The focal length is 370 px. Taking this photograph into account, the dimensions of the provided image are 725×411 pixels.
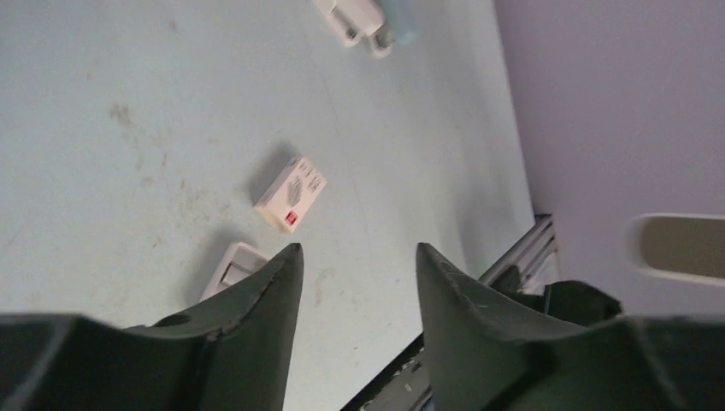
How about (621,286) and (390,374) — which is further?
(621,286)

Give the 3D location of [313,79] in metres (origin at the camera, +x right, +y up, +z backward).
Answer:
(-0.046, 0.112, -0.322)

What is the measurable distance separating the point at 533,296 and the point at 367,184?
28.4 centimetres

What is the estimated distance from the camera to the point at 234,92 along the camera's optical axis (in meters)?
0.267

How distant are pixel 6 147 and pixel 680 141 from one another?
2.583ft

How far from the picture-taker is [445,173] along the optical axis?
1.544 feet

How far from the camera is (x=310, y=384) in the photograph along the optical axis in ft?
0.977

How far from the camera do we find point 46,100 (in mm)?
190

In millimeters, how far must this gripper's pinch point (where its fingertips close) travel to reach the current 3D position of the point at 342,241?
185

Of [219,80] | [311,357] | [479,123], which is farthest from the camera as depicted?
[479,123]

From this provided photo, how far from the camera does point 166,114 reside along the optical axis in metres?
0.232

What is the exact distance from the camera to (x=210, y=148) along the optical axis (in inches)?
9.91

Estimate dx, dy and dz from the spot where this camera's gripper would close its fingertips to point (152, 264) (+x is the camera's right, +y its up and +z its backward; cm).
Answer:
(-12.6, -1.7, -7.1)

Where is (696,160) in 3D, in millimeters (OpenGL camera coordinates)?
(520, 72, -571)

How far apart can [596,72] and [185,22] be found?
25.42 inches

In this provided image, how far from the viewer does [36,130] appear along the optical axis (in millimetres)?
186

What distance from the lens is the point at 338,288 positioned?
0.326 meters

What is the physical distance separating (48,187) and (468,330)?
22.0cm

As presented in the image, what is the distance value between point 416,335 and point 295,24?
1.089ft

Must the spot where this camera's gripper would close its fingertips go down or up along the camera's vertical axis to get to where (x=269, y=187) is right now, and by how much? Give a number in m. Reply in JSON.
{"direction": "up", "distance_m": 0.032}

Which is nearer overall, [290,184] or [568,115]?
[290,184]

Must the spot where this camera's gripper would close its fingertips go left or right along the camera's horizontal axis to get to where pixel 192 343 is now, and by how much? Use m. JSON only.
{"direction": "left", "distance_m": 0.021}

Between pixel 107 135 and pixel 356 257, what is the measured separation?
0.215 meters

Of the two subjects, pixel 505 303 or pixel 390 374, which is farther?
pixel 390 374

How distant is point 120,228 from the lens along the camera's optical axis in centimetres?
20.9

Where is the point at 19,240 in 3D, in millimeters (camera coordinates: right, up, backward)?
(-170, -17, -179)

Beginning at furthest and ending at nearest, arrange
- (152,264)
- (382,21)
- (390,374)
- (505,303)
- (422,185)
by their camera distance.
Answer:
(422,185) → (390,374) → (382,21) → (152,264) → (505,303)
